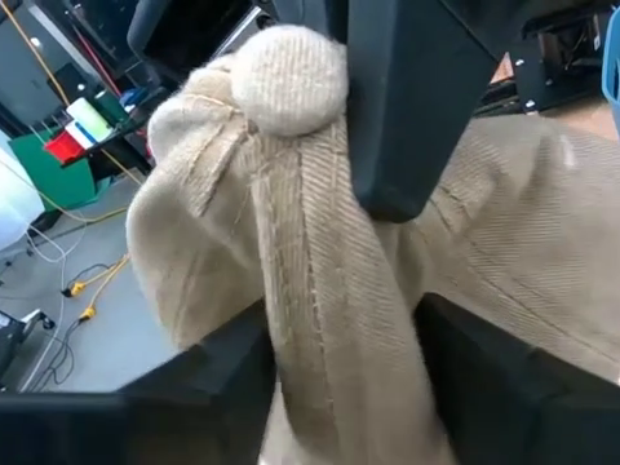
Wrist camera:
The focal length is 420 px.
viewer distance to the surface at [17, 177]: 4.38 metres
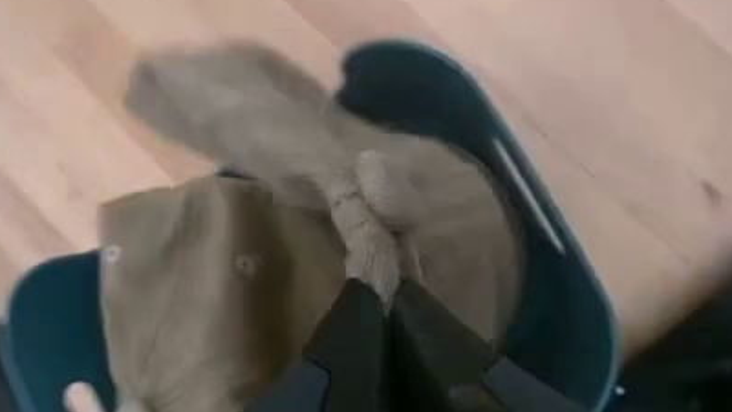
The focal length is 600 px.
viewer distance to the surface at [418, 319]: 0.09 metres
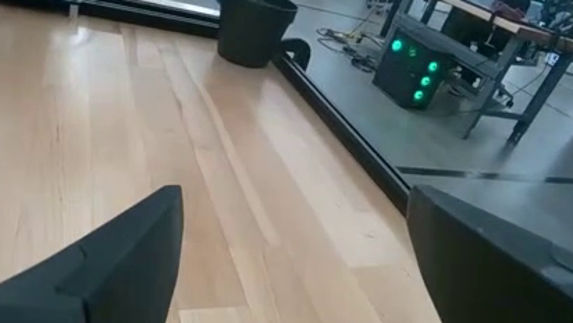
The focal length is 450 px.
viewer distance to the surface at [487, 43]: 3.37 metres
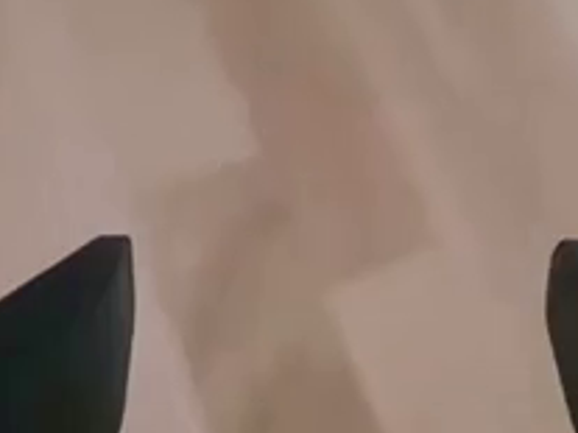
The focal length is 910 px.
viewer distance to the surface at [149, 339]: 0.26 metres
